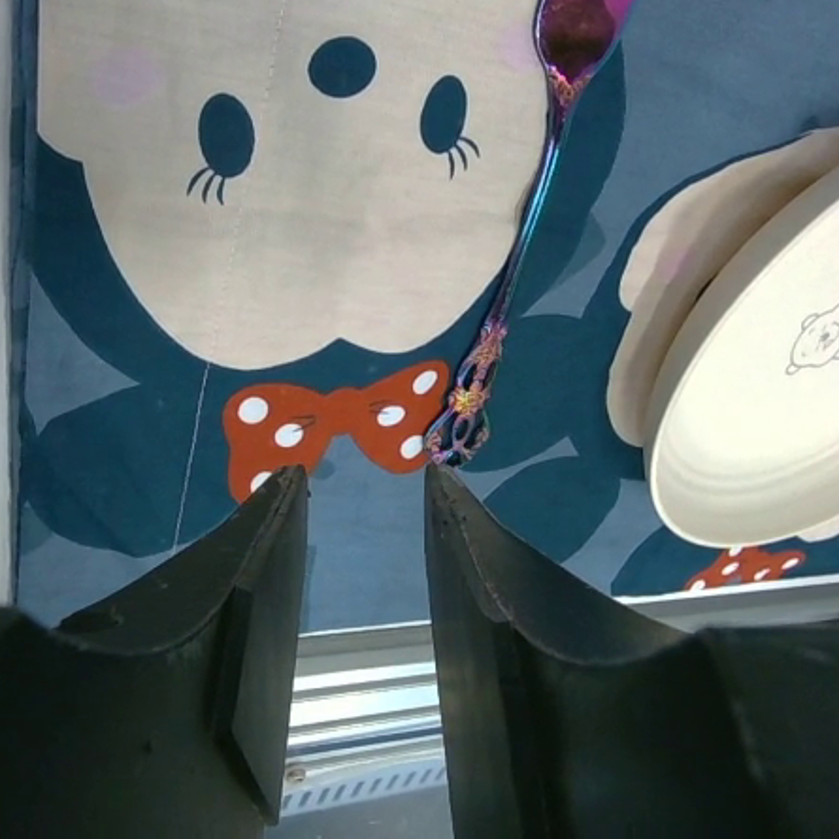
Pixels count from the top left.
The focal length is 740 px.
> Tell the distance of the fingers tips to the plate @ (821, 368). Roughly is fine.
0.24 m
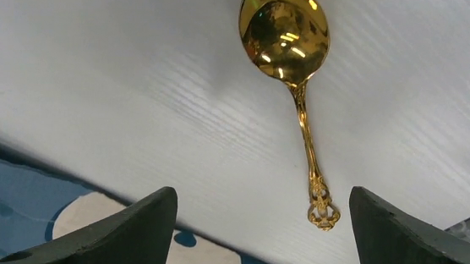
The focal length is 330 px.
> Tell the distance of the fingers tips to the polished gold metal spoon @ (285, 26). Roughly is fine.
0.07 m
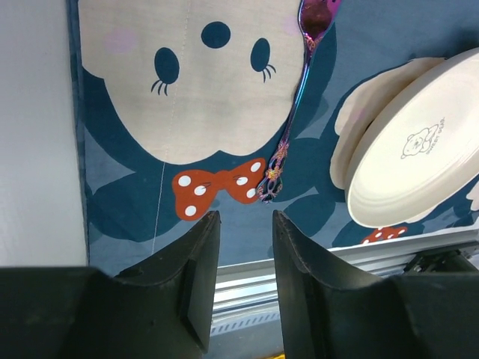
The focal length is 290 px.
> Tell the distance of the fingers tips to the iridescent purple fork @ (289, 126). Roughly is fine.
0.09 m
